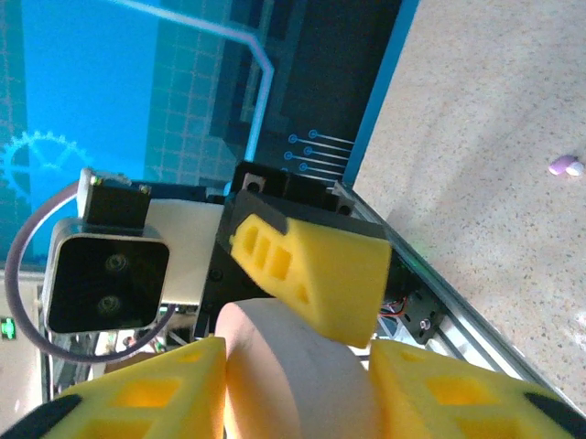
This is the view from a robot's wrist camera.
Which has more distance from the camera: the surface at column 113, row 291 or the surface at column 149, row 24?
the surface at column 149, row 24

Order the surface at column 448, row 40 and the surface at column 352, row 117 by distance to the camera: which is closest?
the surface at column 448, row 40

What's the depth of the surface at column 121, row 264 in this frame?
13.9 centimetres

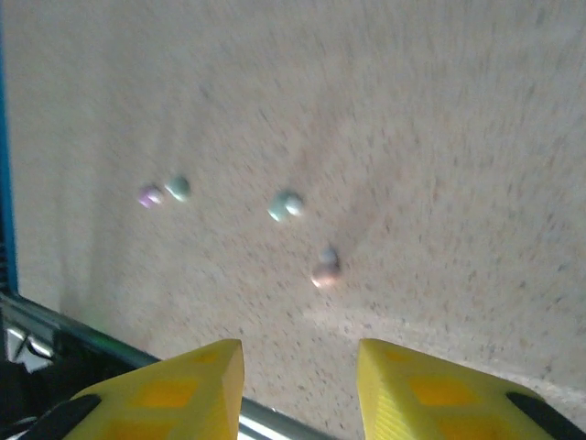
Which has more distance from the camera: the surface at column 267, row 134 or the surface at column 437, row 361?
the surface at column 267, row 134

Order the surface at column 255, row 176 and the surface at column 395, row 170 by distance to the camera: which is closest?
the surface at column 395, row 170

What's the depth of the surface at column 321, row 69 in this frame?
26.0 centimetres

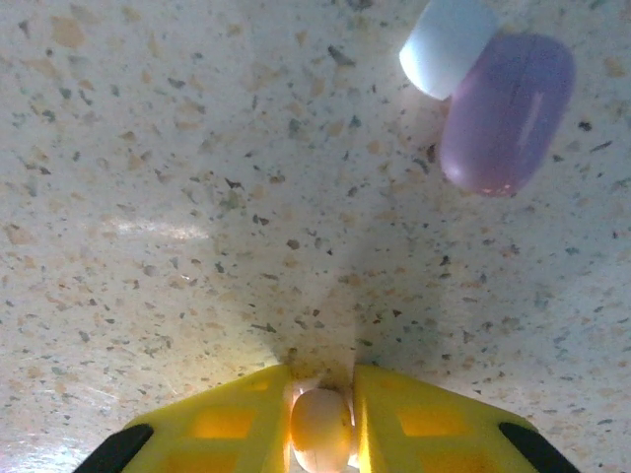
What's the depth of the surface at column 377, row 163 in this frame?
6.5 centimetres

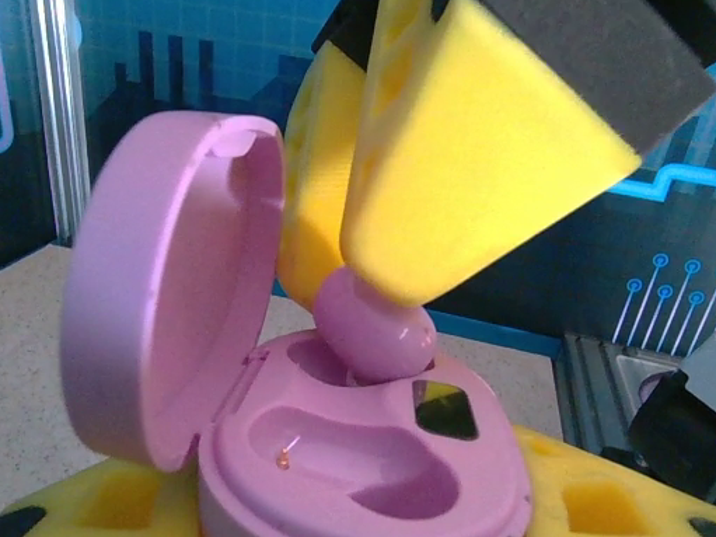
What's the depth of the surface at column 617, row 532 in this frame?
6.5 centimetres

